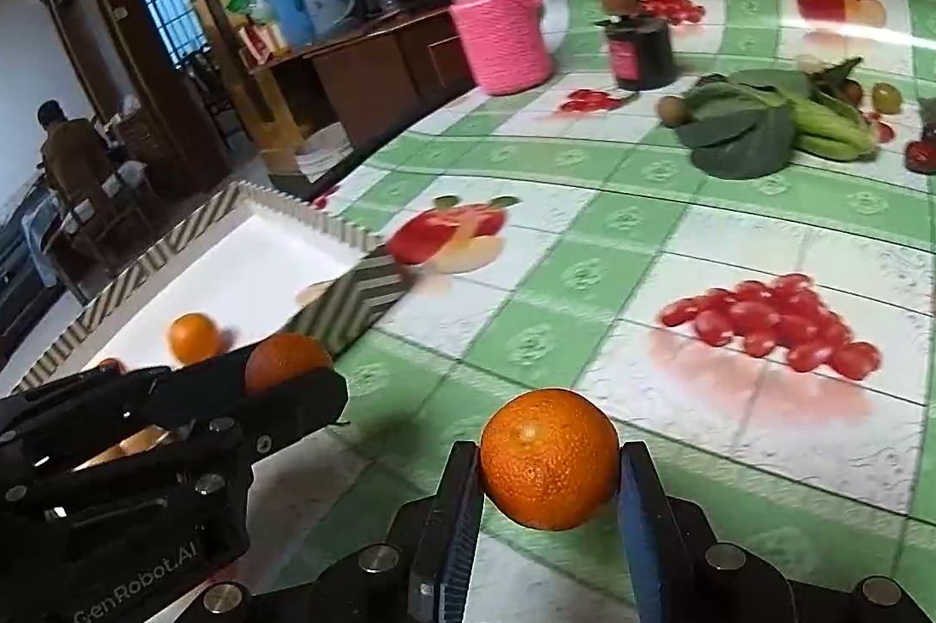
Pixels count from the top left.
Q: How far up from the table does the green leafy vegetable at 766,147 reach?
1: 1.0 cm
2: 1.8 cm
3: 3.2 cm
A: 3
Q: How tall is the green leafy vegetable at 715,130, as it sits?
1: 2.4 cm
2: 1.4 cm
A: 1
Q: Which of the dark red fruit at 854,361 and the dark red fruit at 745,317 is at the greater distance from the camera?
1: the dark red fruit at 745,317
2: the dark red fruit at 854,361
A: 1
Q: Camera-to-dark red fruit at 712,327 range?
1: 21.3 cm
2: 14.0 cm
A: 1
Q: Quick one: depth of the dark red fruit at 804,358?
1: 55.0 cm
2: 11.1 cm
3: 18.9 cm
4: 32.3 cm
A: 3
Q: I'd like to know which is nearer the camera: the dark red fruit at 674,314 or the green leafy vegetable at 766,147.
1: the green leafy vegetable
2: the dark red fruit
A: 2
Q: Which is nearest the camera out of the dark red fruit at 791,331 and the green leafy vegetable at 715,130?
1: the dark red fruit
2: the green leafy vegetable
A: 1
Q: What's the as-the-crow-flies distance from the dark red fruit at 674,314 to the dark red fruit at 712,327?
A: 1.9 cm.
